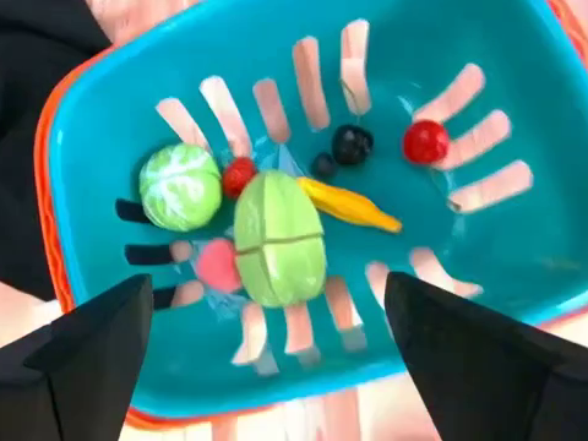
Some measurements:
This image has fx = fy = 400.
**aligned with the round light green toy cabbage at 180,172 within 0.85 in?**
no

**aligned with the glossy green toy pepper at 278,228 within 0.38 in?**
no

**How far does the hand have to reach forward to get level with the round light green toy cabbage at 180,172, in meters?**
About 0.124 m along the axis.

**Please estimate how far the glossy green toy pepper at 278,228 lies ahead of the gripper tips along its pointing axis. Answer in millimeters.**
Still 98 mm.

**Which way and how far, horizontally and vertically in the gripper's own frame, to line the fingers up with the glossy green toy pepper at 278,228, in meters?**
It's 0.011 m right and 0.021 m down in the gripper's frame.

